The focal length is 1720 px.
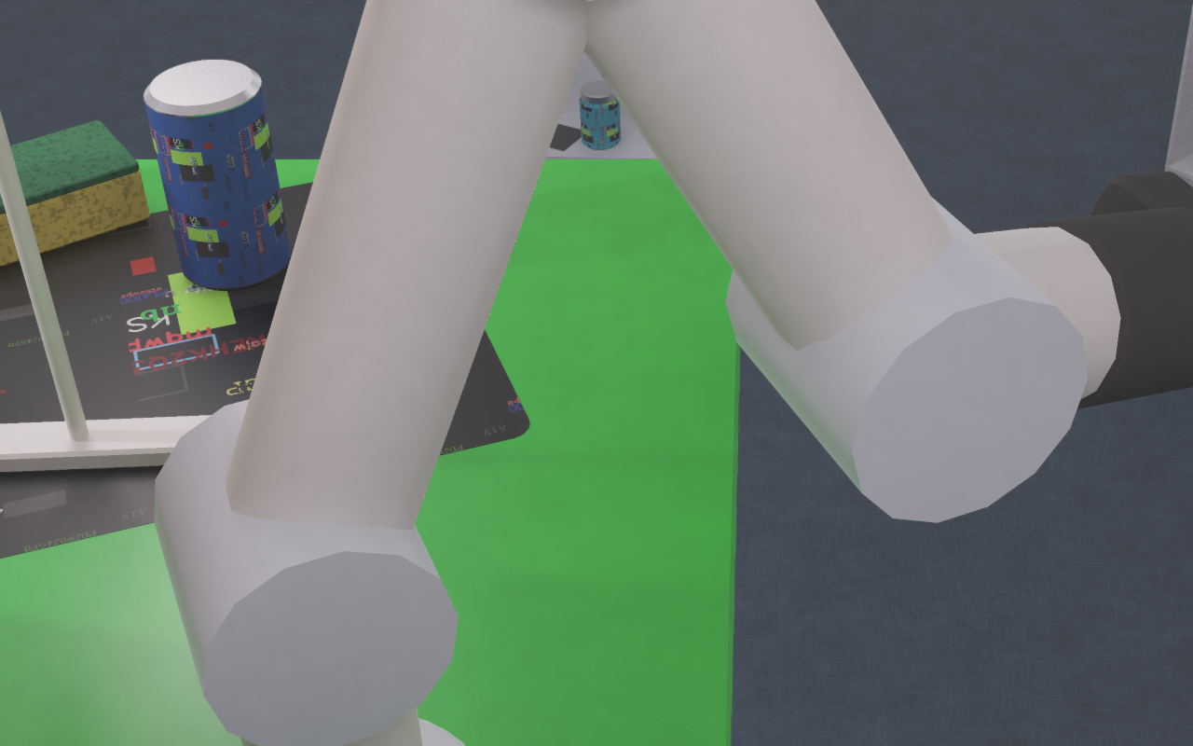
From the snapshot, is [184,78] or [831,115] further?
[184,78]

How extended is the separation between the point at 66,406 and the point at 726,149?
49.4 cm

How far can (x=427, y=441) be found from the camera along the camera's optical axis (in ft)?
1.754

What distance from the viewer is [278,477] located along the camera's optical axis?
0.531 m

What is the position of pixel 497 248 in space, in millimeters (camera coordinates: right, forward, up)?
(-29, 506, 37)

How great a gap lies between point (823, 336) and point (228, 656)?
0.208 m

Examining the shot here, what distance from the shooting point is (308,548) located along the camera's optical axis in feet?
1.722

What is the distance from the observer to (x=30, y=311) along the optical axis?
1.009 metres

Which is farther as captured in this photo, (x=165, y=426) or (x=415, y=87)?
(x=165, y=426)

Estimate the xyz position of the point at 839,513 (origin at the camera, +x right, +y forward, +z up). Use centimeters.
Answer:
(30.4, 214.6, -17.5)

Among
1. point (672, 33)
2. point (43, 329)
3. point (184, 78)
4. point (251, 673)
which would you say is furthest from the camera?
point (184, 78)

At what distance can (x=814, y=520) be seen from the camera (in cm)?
213.7

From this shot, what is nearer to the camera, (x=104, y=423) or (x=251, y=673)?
(x=251, y=673)

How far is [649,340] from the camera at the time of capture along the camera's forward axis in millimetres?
957

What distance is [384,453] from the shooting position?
52.6 centimetres

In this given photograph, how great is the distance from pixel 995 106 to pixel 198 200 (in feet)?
7.409

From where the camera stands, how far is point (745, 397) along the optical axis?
7.709 feet

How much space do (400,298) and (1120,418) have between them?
1931 millimetres

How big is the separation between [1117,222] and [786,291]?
0.149 m

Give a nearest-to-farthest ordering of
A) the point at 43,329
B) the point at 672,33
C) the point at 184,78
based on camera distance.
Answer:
the point at 672,33, the point at 43,329, the point at 184,78

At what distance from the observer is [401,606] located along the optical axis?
1.786 feet

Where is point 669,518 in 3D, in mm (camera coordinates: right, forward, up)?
(36, 833, -71)
